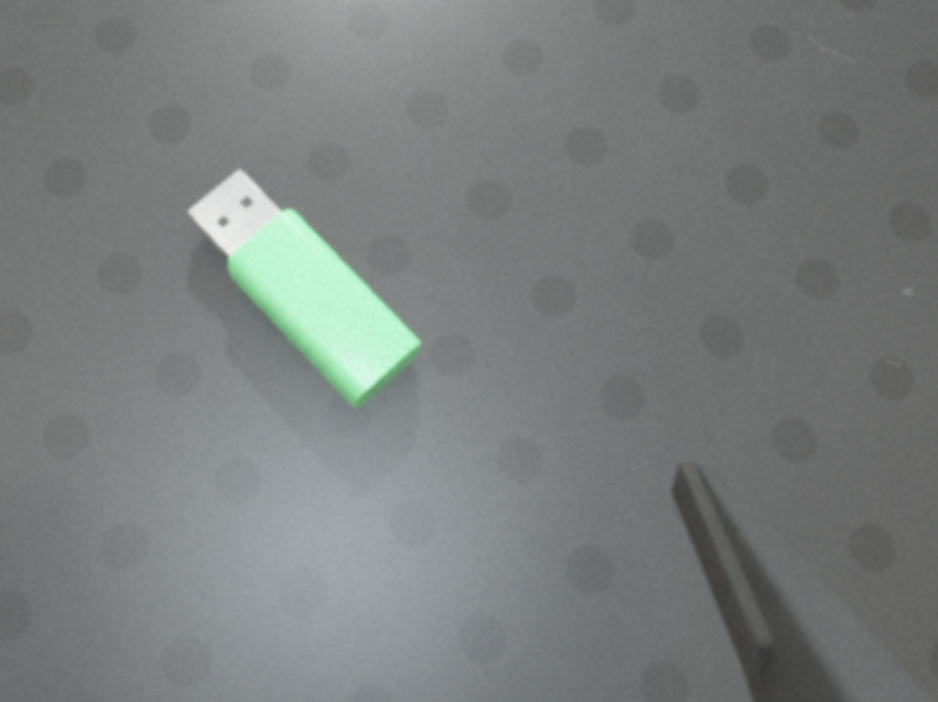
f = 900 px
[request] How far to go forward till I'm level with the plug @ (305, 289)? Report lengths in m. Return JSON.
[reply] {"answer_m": 0.033}
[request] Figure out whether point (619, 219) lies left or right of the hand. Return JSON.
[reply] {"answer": "right"}
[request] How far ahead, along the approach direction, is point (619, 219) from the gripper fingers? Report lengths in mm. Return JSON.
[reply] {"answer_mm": 54}
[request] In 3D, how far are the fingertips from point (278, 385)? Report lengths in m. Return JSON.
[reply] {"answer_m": 0.030}
